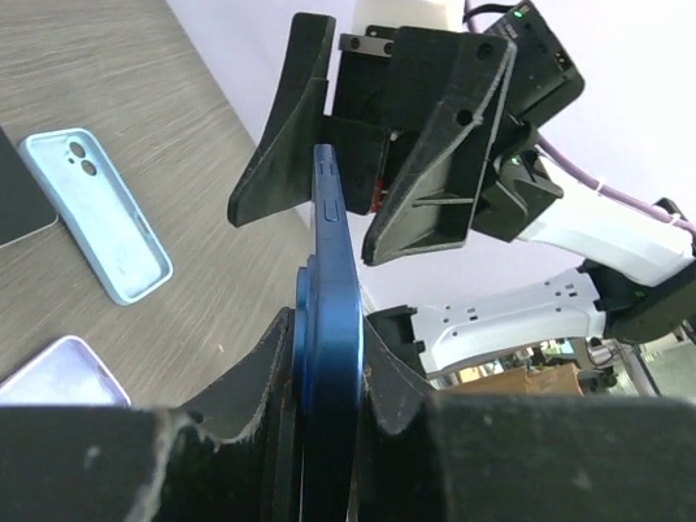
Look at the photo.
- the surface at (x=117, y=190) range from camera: 0.450 m
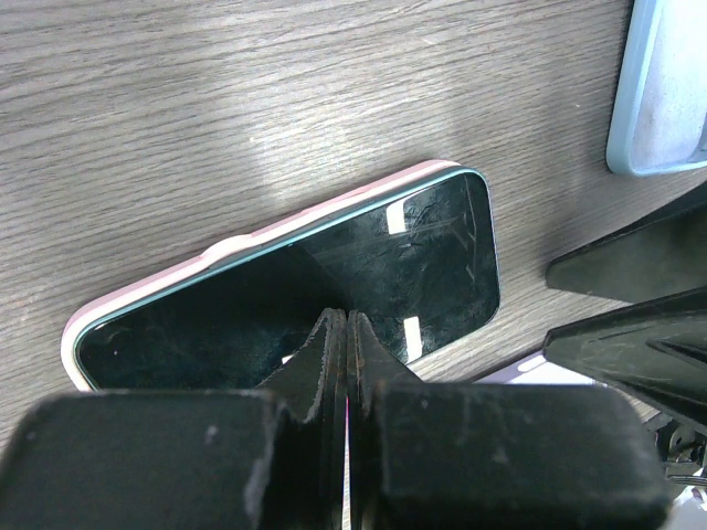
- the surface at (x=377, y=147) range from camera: 0.157 m
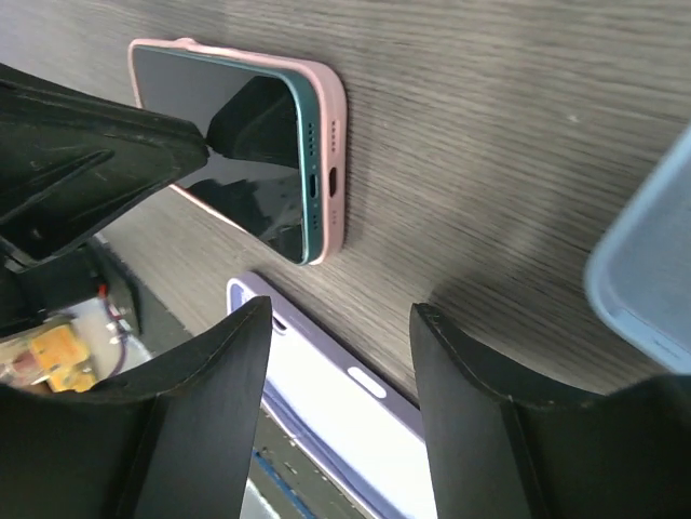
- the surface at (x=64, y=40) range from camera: 0.316 m
